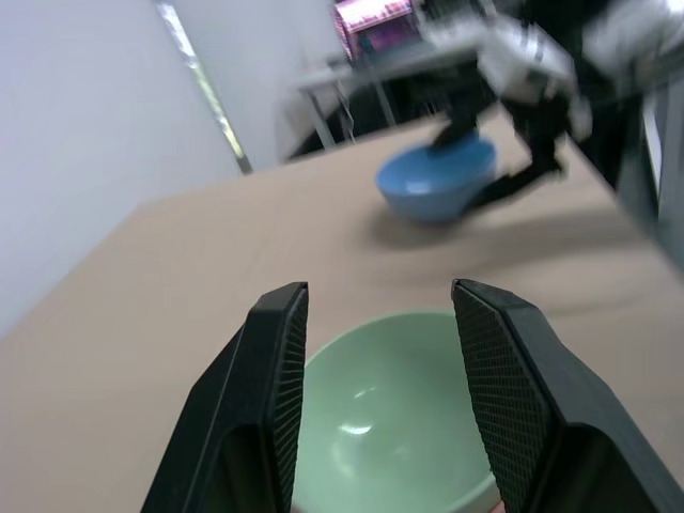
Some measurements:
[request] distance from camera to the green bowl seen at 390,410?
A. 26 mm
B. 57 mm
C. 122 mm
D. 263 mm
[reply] D. 263 mm
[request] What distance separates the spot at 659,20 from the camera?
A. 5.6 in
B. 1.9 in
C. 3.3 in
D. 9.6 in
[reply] D. 9.6 in
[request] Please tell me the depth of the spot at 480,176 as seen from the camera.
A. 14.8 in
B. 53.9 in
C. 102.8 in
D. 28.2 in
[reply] A. 14.8 in
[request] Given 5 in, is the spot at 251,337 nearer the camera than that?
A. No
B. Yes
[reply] B. Yes
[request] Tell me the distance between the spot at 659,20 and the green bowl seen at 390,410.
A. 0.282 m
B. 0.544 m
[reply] A. 0.282 m
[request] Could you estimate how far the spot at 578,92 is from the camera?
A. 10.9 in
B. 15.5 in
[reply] A. 10.9 in
